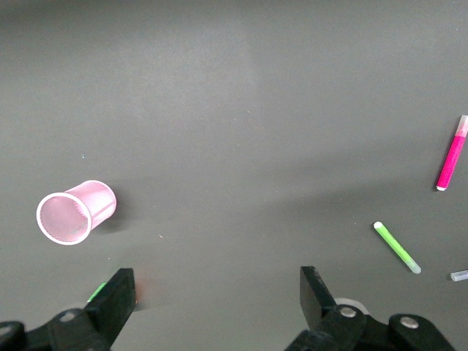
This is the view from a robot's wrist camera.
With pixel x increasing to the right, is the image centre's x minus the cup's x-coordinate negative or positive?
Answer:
Positive
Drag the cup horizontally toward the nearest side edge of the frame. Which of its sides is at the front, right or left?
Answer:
Left
